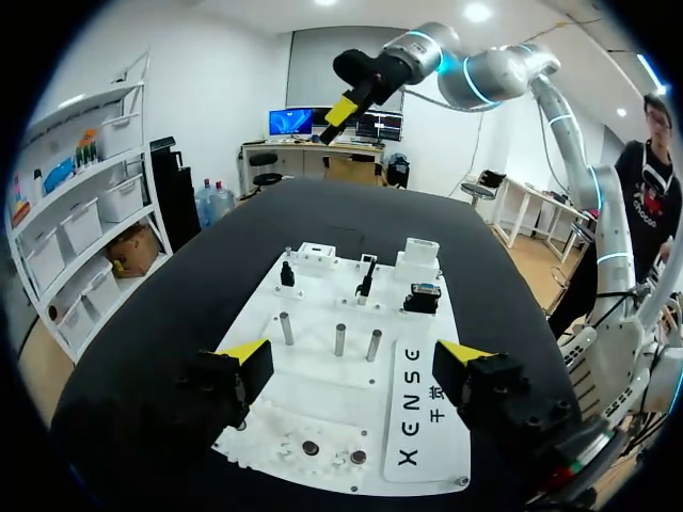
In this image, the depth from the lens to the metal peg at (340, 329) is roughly 18 centimeters.
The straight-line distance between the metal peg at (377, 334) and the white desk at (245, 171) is 286 centimeters.
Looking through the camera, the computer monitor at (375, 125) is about 249 centimeters away.
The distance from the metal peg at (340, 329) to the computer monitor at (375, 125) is 294 centimeters.
